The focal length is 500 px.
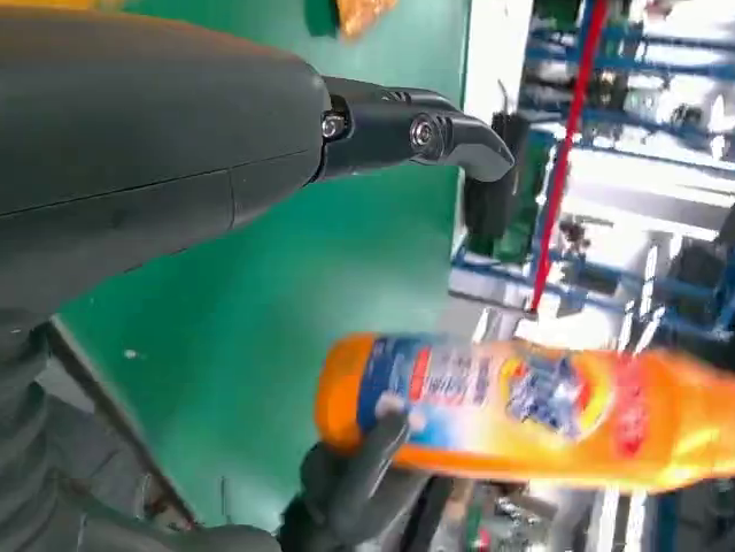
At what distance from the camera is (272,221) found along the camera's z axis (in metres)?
0.517

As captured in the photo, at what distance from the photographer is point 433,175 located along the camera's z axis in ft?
3.232

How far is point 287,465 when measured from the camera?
2.393ft

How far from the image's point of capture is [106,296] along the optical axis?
0.350 m
